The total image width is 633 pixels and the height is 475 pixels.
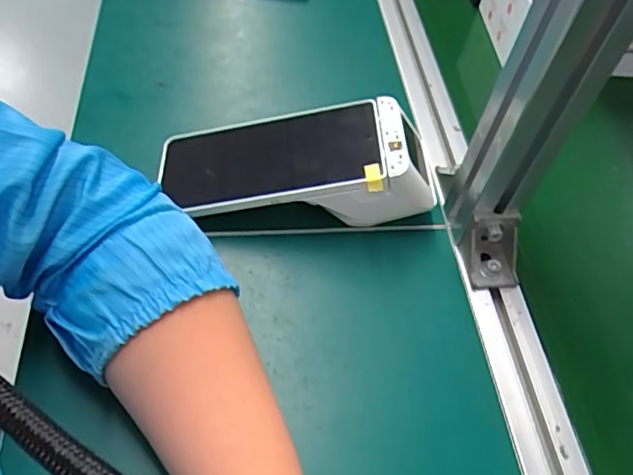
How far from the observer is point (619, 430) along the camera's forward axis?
786mm

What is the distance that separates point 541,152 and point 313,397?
0.209 meters

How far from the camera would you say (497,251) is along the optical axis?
0.403 m

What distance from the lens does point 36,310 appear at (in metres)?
0.322

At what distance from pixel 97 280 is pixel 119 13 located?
359 mm

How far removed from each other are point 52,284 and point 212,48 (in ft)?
1.024

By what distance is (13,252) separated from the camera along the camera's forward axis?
0.279 metres

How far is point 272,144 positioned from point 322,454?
22.2cm

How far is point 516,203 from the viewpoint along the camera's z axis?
0.378 metres

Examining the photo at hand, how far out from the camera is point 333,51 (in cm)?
55.7

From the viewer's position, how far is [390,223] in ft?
1.351

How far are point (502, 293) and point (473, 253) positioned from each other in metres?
0.035

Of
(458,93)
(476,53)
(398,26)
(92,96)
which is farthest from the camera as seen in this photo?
(458,93)

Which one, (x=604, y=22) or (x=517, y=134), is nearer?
(x=604, y=22)

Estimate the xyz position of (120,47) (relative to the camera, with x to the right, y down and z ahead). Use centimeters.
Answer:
(-18.8, -18.2, 51.5)

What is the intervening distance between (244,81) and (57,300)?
279 millimetres

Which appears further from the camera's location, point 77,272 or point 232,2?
point 232,2

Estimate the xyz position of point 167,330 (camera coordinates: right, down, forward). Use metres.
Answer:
(-0.079, 0.049, 0.284)

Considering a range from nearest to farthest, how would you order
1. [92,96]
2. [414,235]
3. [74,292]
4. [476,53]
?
[74,292]
[414,235]
[92,96]
[476,53]

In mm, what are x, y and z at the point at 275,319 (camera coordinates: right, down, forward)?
(-28, 56, 367)

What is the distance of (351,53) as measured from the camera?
56.2cm

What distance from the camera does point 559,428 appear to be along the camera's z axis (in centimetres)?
33.7

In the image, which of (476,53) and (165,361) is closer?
(165,361)
